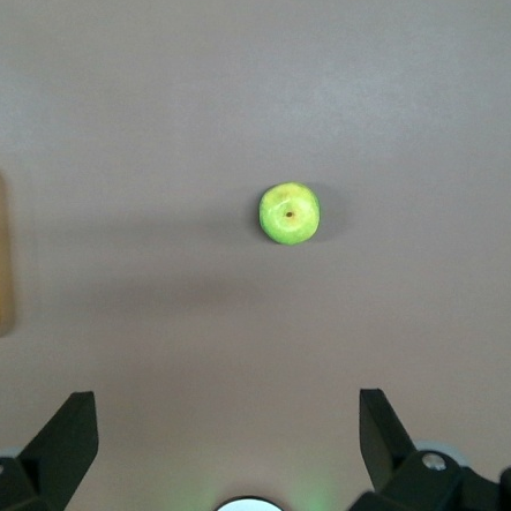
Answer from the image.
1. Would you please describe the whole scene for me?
A single piece of fruit rests on a plain, smooth surface, casting soft shadows. Two gripper fingers reach in from the bottom corners, and part of a rounded object shows at the left edge. A bright white rounded shape is partly visible at the bottom edge.
2. Which gripper-frame move puts the fingers right at the apple at (290, 215), in mm? Digits only. Positive means right and up and forward.
(+55, +39, +406)
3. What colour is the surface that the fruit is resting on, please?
Greyish beige
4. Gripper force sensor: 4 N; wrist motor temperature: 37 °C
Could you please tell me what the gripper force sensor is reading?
The gripper force sensor is reading 4 N.
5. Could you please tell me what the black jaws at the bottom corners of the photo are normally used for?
They are normally used for gripping and holding objects.
